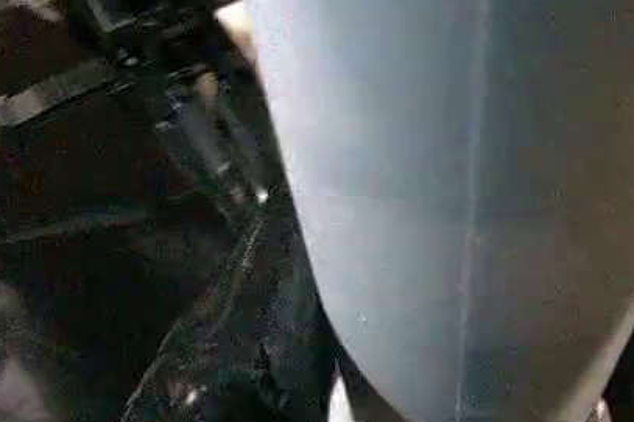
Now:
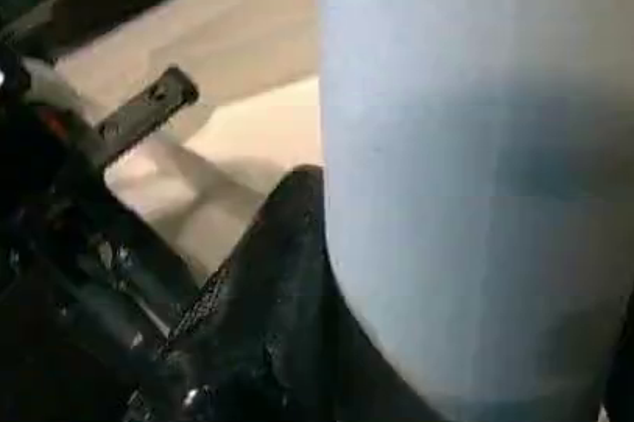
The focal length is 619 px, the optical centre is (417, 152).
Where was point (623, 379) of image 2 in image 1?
on the gripper
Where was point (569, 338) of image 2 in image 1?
on the gripper
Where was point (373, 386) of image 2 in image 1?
on the gripper
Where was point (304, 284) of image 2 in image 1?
on the gripper
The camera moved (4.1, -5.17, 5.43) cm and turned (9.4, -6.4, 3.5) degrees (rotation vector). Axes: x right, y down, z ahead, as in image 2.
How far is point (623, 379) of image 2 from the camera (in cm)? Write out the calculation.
In image 1: it moves with the camera, so can't triangulate
Depth ≈ 7.3 cm
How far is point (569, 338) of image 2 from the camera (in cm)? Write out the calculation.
In image 1: it moves with the camera, so can't triangulate
Depth ≈ 6.4 cm
